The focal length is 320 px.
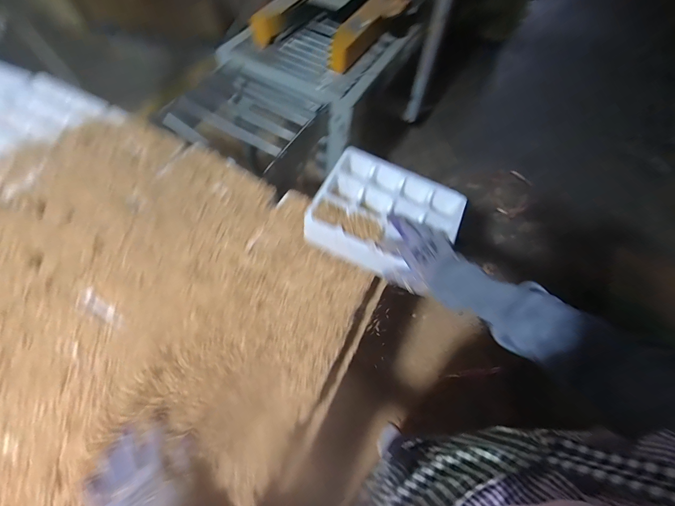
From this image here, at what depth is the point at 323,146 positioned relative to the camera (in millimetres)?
1139

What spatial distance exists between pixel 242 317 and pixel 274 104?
0.750 meters

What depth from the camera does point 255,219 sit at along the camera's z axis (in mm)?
642

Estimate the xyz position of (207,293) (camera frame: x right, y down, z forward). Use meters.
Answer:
(-0.225, 0.069, 0.557)

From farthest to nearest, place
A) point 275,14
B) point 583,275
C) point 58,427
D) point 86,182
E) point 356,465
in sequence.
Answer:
point 583,275 > point 356,465 > point 275,14 > point 86,182 > point 58,427

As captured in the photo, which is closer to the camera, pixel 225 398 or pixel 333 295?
pixel 225 398

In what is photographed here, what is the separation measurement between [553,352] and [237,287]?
1.553 ft

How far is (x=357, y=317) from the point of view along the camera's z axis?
56.1cm

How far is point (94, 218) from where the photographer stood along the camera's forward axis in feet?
1.997

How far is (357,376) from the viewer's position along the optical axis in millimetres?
1235

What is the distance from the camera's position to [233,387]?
487 mm

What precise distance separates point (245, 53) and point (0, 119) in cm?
68.7

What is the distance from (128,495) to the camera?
386mm

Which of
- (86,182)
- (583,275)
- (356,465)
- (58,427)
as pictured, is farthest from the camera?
(583,275)

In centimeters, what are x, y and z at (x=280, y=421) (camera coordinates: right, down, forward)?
(-8.4, 24.5, 47.4)

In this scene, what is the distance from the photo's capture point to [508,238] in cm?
160.9

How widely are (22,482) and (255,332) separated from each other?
34.7 cm

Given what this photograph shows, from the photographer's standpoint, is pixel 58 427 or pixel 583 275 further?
pixel 583 275

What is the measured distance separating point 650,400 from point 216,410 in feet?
1.703

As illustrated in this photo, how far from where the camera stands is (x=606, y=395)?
372 millimetres

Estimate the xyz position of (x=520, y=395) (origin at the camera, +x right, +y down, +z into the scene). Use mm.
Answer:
(605, 471, 1089)

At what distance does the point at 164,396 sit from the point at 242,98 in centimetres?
92.6

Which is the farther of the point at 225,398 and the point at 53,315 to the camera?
the point at 53,315
